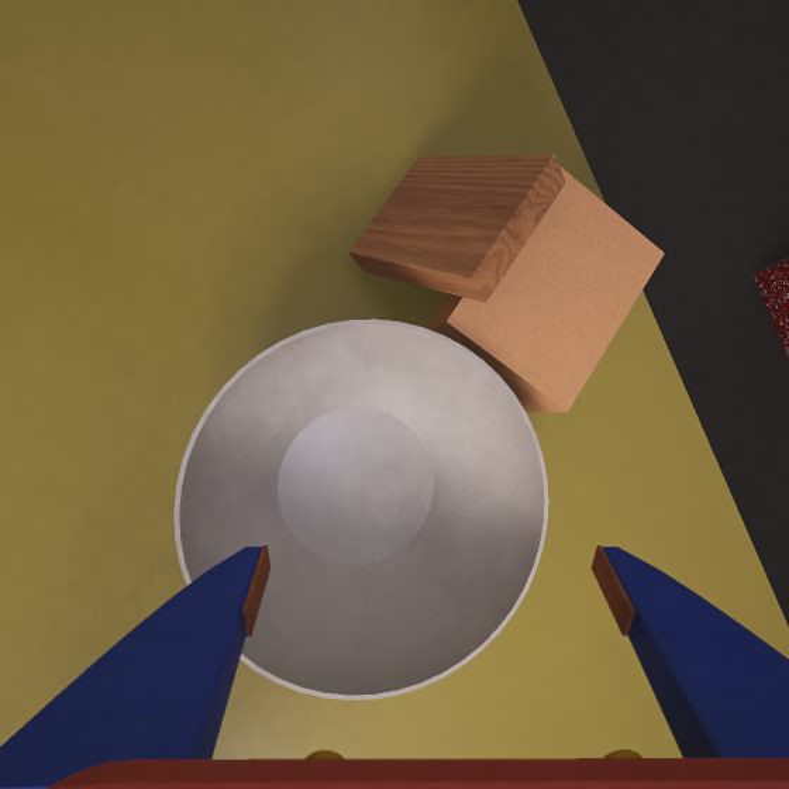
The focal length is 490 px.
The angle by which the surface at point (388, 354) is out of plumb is 30°.
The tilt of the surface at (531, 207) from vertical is 52°.
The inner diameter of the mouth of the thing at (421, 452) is 18 cm.
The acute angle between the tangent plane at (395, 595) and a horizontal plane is 46°.
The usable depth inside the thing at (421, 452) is 7 cm.
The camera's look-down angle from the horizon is 79°.
